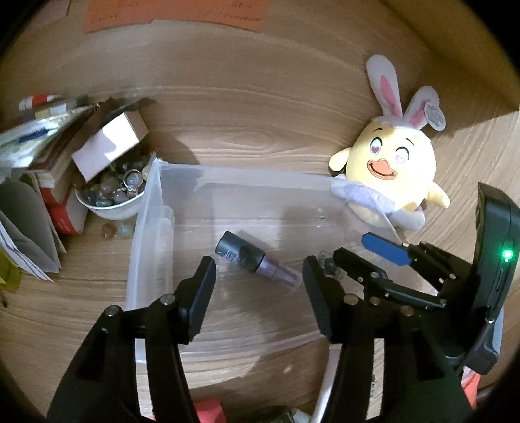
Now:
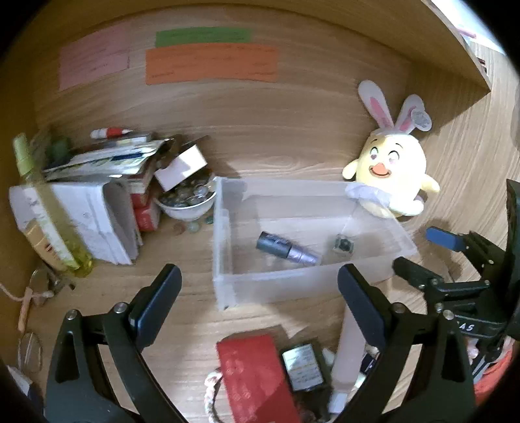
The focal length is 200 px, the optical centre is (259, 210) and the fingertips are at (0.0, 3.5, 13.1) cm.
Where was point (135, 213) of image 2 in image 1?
[49, 213]
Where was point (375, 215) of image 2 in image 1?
[366, 222]
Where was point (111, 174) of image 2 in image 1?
[8, 166]
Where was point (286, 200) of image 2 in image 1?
[256, 195]
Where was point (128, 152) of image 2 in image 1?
[33, 129]
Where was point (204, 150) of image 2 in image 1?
[146, 119]
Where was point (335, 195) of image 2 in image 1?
[317, 188]
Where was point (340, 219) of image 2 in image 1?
[322, 224]
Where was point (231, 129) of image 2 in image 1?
[188, 92]
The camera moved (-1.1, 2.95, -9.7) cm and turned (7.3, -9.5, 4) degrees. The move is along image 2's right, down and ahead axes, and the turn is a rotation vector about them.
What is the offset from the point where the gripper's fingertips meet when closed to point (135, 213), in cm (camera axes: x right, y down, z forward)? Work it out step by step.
Match in image 1: (49, 213)
Lens distortion: too large to triangulate
Depth ≈ 24.5 cm
Right of the camera ≈ -17.7 cm
Down from the camera ≈ 0.5 cm
Offset = (right, down, depth) − fingertips = (-17.7, 0.5, 24.5) − (0.0, 3.5, 13.1) = (-17.7, -3.0, 11.4) cm
If I closed now, would that point be between the fingertips? no
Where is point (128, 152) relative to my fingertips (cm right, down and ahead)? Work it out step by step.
Match in image 1: (33, 129)
Lens distortion: too large to triangulate
Depth ≈ 19.9 cm
Right of the camera ≈ -16.1 cm
Down from the camera ≈ -7.1 cm
Offset = (right, down, depth) − fingertips = (-16.1, -7.1, 19.9) − (0.0, 3.5, 13.1) = (-16.1, -10.6, 6.8) cm
If I closed now, would that point be between the fingertips? no
